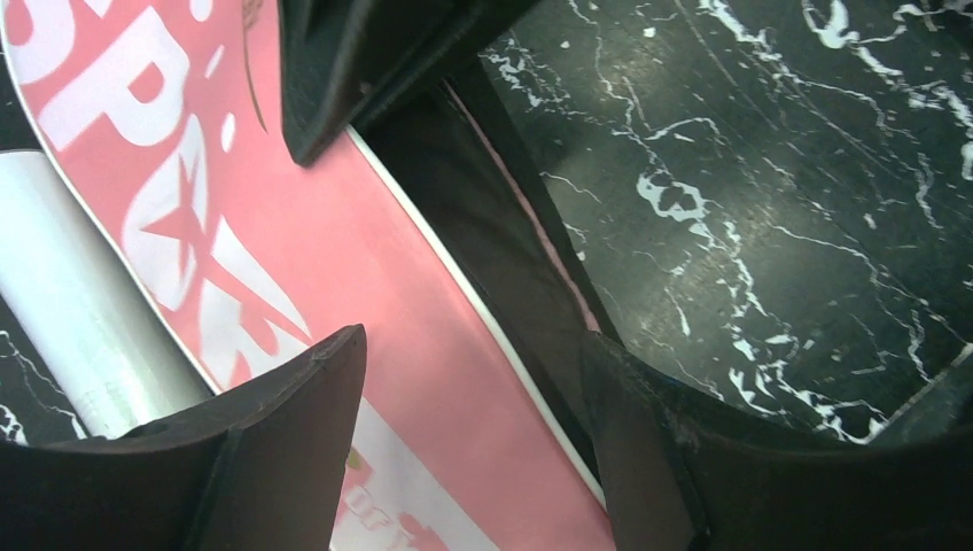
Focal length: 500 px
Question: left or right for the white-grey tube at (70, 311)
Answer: left

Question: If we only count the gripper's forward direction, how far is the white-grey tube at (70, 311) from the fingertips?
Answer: 8.1 cm

